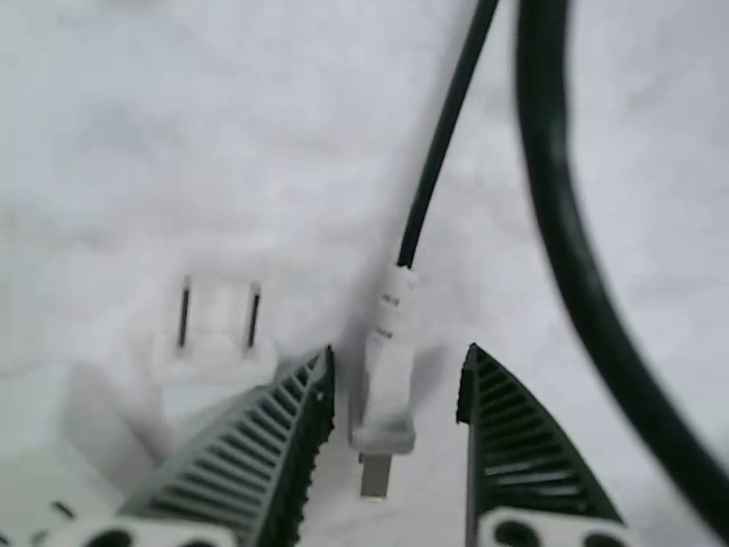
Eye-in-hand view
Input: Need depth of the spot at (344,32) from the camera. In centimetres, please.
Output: about 9.8 centimeters
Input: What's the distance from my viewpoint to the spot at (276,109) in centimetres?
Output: about 10.1 centimeters
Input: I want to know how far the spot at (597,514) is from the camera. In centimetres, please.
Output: about 8.1 centimeters
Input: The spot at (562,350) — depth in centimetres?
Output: about 16.0 centimeters
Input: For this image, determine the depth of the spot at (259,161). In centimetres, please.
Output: about 10.5 centimeters
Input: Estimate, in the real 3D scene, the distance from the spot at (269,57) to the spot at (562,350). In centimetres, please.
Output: about 12.1 centimeters
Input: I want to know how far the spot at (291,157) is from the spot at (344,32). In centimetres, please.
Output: about 2.6 centimeters
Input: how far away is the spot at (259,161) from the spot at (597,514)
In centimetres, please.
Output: about 8.6 centimeters
